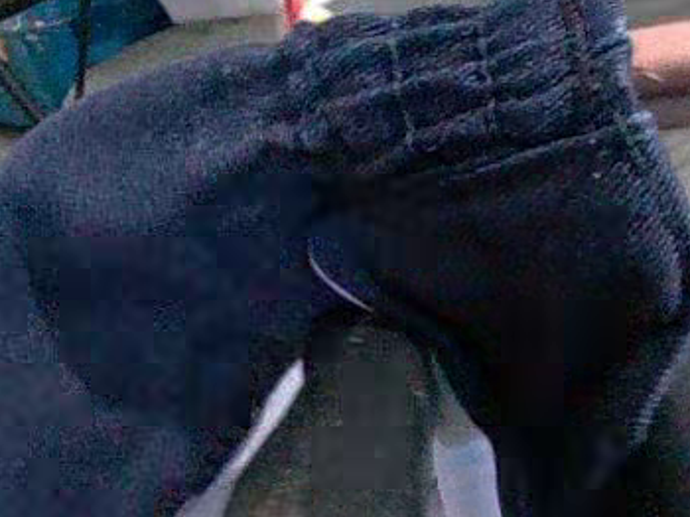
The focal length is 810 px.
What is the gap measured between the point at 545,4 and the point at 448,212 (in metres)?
0.020

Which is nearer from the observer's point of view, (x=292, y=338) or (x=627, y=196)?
(x=627, y=196)

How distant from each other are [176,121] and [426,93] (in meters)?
0.032

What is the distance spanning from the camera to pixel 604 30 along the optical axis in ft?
0.212

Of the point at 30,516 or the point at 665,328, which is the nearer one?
the point at 665,328

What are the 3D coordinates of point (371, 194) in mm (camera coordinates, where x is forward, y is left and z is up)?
(80, -3, 6)

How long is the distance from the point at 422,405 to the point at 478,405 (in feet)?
0.035

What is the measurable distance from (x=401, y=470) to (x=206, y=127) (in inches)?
1.76

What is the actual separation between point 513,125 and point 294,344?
0.039 meters

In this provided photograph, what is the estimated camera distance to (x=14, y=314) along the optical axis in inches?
3.95

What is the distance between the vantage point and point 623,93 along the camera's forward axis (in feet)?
0.206

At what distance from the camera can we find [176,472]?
10.2 cm

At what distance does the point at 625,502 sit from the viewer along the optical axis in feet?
0.200

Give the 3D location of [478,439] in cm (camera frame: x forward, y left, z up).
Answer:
(8.1, -1.4, -1.9)

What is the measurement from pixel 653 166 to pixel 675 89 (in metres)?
0.017

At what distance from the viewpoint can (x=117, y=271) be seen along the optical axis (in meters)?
0.095

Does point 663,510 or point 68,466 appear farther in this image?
point 68,466

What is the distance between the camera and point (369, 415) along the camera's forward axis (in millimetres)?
71

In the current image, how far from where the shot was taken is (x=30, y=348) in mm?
101

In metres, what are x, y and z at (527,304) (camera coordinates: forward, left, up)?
(0.072, -0.017, -0.004)

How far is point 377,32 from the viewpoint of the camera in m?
0.080
